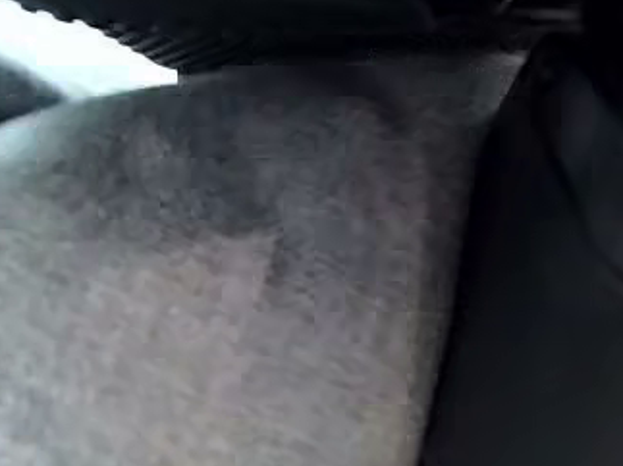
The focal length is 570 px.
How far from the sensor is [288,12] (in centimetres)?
6.1

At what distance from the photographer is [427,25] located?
0.200 feet

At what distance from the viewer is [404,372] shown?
65mm

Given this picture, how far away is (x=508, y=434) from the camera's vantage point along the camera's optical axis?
63mm

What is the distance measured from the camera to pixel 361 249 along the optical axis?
0.204 feet

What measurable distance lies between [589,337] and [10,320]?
0.200ft

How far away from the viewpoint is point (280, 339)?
0.061 metres

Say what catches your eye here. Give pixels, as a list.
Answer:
- grey cloth (76, 403)

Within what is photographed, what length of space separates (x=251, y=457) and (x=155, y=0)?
5.0 centimetres

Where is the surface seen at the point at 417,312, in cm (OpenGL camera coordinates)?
(1.2, -0.9, -6.4)

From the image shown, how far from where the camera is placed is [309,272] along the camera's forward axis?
0.061m

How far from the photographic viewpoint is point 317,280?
0.061 m

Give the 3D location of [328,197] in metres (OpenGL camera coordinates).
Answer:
(0.002, 0.004, -0.062)

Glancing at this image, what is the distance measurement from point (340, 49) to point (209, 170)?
0.064 feet
